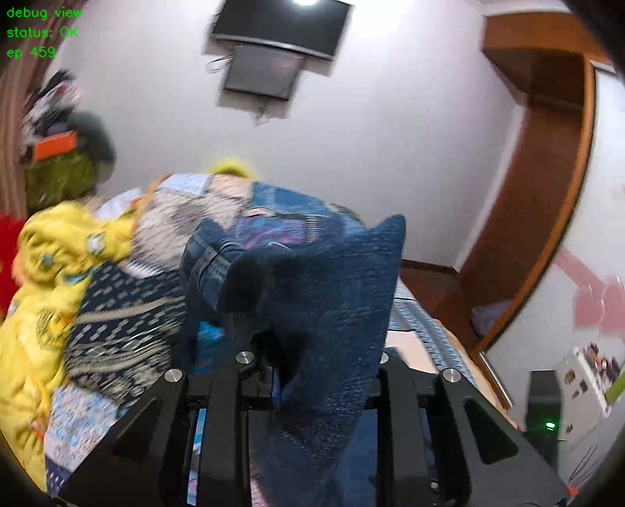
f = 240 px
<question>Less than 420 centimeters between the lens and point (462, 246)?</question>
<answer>Yes</answer>
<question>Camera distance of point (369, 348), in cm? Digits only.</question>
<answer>6.6</answer>
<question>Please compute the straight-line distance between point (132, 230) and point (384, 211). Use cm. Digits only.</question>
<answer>158.9</answer>
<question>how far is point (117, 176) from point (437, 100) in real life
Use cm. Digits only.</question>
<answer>224.4</answer>
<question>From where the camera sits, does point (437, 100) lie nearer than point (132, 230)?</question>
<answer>No</answer>
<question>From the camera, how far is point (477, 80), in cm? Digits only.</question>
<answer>118.3</answer>
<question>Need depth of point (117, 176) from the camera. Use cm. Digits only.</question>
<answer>113.5</answer>
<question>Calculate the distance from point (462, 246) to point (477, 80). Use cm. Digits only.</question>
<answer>156.8</answer>
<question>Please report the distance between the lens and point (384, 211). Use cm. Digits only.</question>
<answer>169.1</answer>
